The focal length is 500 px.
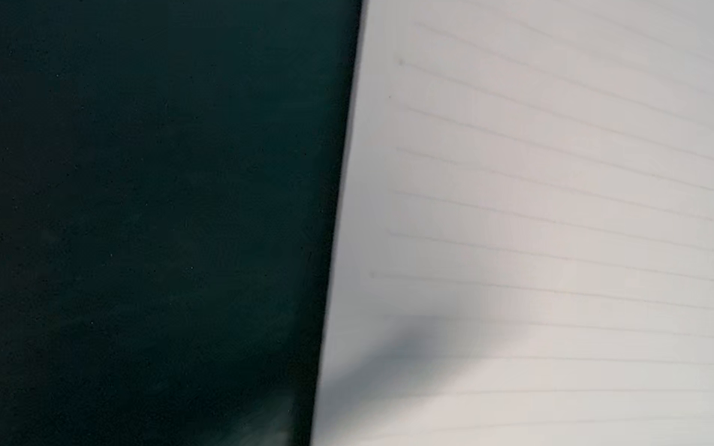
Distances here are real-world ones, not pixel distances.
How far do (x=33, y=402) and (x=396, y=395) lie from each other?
0.214 feet

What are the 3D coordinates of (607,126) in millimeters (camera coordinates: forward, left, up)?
(119, -63, 23)

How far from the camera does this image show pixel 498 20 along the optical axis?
0.349 ft

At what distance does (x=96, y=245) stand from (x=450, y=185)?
0.066 metres

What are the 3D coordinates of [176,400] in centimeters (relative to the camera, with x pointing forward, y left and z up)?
(9.8, 3.2, -3.0)

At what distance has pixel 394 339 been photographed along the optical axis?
10.9cm

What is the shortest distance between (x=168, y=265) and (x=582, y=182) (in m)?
0.093

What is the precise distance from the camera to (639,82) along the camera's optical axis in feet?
0.394

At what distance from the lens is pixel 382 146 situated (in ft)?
0.336

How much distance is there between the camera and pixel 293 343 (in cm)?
10.3

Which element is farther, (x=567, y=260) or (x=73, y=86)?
(x=567, y=260)

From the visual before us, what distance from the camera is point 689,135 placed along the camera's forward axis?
128 millimetres

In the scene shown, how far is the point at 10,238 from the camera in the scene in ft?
0.287

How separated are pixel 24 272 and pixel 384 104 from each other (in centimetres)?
6.6

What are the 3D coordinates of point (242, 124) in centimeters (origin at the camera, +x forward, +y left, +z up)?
(9.5, 2.0, 1.7)

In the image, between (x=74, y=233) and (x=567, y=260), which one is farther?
(x=567, y=260)

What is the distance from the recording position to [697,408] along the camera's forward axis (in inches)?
5.64

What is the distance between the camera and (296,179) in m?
0.099

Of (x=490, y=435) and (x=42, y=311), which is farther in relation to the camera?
(x=490, y=435)

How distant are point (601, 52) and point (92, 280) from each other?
11.7cm

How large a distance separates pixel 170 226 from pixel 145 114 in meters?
0.018
